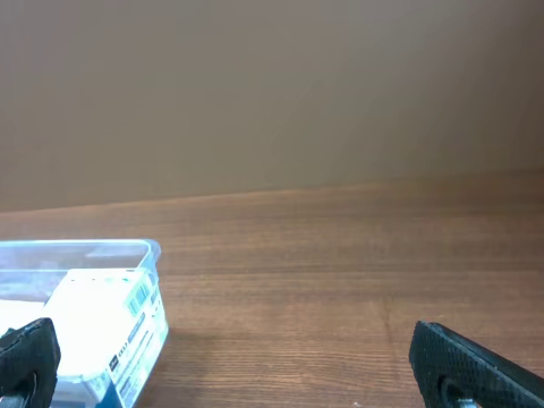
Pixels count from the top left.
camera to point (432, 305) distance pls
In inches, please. 14.2 in.
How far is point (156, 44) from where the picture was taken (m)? 0.526 m.
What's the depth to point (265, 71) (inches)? 21.3 in.
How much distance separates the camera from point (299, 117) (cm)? 57.4 cm.
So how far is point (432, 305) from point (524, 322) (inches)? 2.8 in.
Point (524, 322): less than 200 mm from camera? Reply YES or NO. NO.
